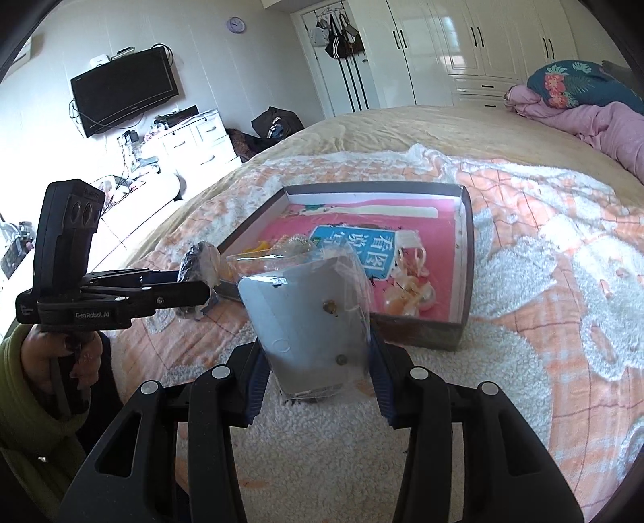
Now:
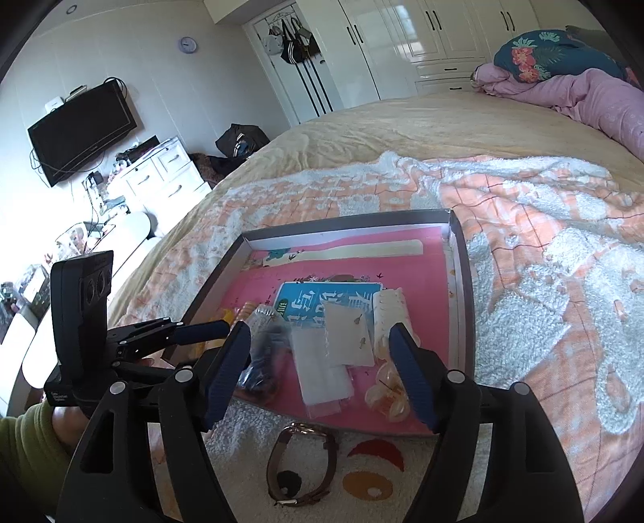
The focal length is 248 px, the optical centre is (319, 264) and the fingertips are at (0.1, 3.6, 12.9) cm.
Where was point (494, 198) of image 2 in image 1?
[500, 186]
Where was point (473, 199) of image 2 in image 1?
[484, 185]
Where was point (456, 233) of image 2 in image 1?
[465, 205]
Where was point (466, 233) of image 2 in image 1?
[474, 207]
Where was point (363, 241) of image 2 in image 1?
[389, 203]
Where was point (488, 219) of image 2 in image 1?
[494, 201]
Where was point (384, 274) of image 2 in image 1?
[404, 227]
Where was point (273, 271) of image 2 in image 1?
[308, 218]
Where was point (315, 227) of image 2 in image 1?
[349, 188]
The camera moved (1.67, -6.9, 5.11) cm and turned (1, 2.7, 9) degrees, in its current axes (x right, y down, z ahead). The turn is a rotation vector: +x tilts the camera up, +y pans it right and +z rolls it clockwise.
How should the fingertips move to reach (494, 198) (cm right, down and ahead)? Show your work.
Match in image 1: (500, 186)
Lens distortion: too large to triangulate
Estimated depth ≈ 24.2 cm
Right of the camera ≈ 21.6 cm
Down from the camera ≈ -8.1 cm
From the fingertips = (right, down, depth) - fingertips = (21.6, -8.1, 24.2) - (0.1, 3.6, 12.9) = (21.5, -11.7, 11.3) cm
Between the fingers? no
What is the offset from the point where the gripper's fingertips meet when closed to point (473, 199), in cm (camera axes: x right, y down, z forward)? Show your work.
Match in image 1: (484, 185)
Lens distortion: too large to triangulate
Estimated depth ≈ 26.2 cm
Right of the camera ≈ 19.5 cm
Down from the camera ≈ -8.3 cm
From the fingertips = (right, down, depth) - fingertips = (19.5, -8.3, 26.2) - (0.1, 3.6, 12.9) = (19.4, -11.9, 13.3) cm
Between the fingers? no
